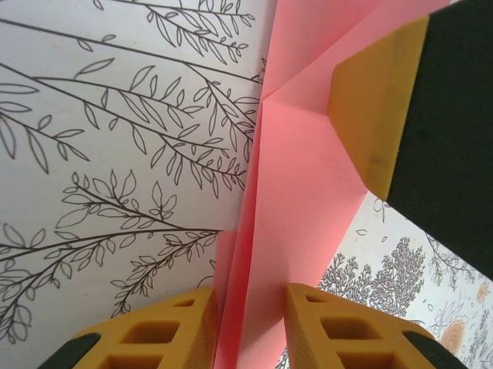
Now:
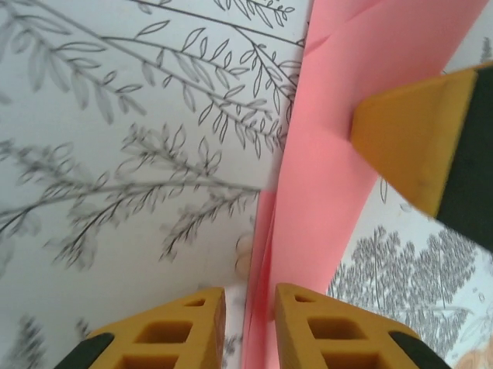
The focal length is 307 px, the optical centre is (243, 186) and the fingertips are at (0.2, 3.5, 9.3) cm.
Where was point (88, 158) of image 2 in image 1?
[21, 214]
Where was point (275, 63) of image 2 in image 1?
[230, 100]
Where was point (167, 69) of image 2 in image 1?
[113, 110]
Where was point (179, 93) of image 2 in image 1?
[128, 135]
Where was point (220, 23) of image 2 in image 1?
[170, 60]
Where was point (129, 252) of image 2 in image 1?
[75, 313]
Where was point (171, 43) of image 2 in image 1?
[117, 83]
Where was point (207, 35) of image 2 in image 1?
[157, 73]
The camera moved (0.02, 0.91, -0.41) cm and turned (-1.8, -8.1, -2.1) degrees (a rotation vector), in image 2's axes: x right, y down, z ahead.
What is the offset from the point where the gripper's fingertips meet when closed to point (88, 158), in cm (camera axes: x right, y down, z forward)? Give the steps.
In image 1: (21, 214)
Lens distortion: small
With the camera's turn undone = (21, 214) rotated by (1.8, 8.1, 2.1) degrees = (81, 196)
Shift in y = 196 - 158 = 38 px
Pixels from centre = 196 - 186 = 10 px
Depth = (focal length * move down - pixels from centre * move ahead) / shift = (307 * 0.91 - 10 * (-0.41)) / 38 = (279.37 - (-4.1)) / 38 = 283.47 / 38 = 7.5 cm
Right of the camera = (x - centre x) * depth / focal length = (88 - 243) * 7.5 / 307 = -3.8 cm
Down from the camera = (y - centre y) * depth / focal length = (158 - 186) * 7.5 / 307 = -0.7 cm
From the fingertips = (right, down, depth) - fingertips = (-3.8, -0.7, 7.5) - (0.2, 3.5, 9.3) = (-4.0, -4.2, -1.8) cm
Between the fingers? no
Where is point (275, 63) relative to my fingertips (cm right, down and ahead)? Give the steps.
In image 1: (230, 100)
Lens distortion: small
With the camera's turn undone = (230, 100) rotated by (1.8, 8.1, 2.1) degrees = (277, 89)
Shift in y = 89 - 63 = 26 px
Pixels from centre = 89 - 186 = -97 px
Depth = (focal length * move down - pixels from centre * move ahead) / shift = (307 * 0.91 - (-97) * (-0.41)) / 26 = (279.37 - 39.77) / 26 = 239.6 / 26 = 9.2 cm
Right of the camera = (x - centre x) * depth / focal length = (275 - 243) * 9.2 / 307 = 1.0 cm
Down from the camera = (y - centre y) * depth / focal length = (63 - 186) * 9.2 / 307 = -3.7 cm
From the fingertips = (right, down, depth) - fingertips = (1.0, -3.7, 9.2) - (0.2, 3.5, 9.3) = (0.8, -7.2, -0.1) cm
Between the fingers? no
